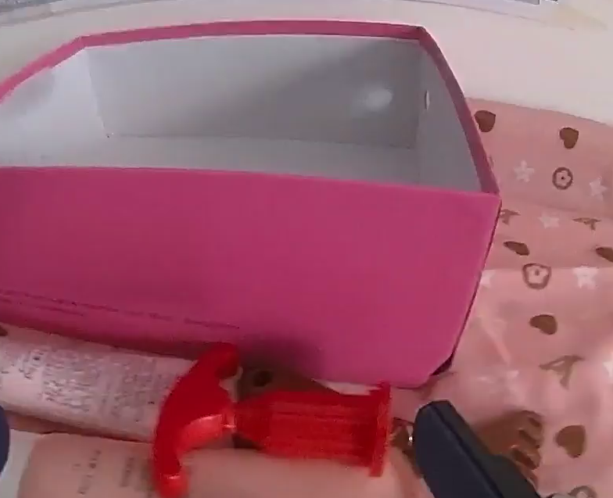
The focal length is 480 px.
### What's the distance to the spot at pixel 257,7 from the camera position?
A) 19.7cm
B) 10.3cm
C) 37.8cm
C) 37.8cm

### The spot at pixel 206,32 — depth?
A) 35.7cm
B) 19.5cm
A) 35.7cm

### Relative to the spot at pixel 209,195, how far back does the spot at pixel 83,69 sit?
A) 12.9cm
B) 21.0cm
B) 21.0cm

